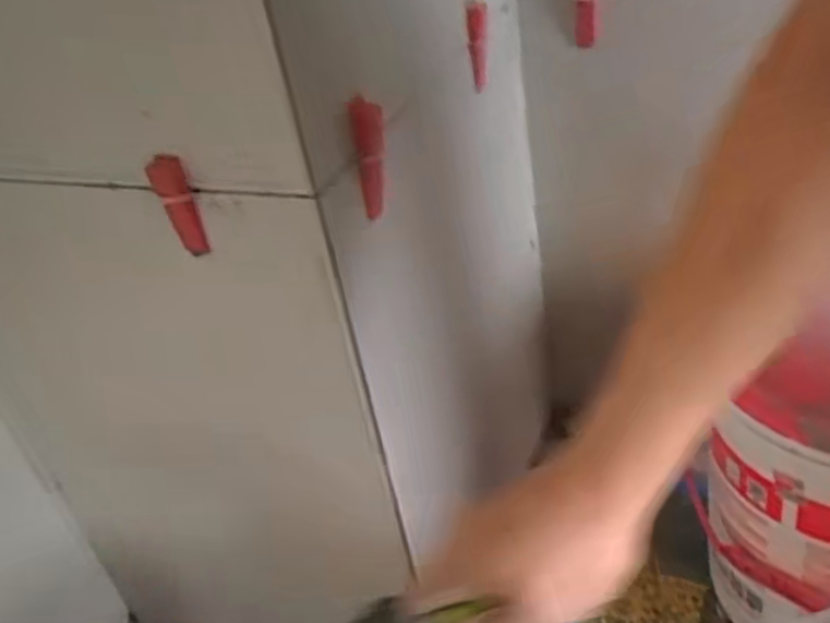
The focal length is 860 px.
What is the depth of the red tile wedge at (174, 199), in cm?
58.4
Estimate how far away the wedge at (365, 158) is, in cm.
60.7
